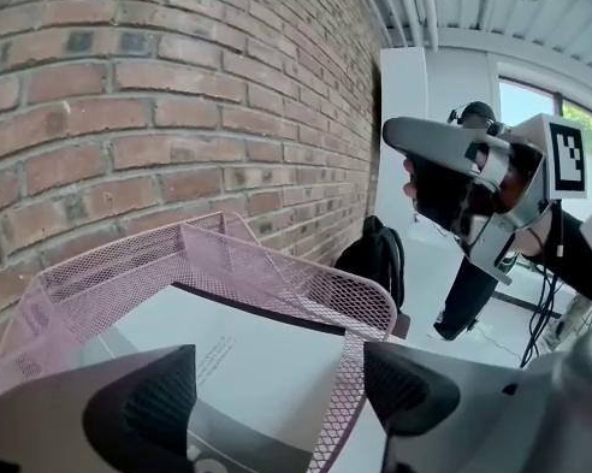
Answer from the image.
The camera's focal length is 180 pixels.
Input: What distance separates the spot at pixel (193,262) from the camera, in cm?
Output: It's about 28.1cm away.
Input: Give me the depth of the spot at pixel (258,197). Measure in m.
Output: 0.407m or so.
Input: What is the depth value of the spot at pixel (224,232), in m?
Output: Around 0.342m.
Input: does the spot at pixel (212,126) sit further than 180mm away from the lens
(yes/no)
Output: Yes.
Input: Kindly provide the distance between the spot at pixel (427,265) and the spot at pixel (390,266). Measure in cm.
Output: About 71.5cm.
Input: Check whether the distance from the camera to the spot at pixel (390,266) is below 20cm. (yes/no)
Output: No.
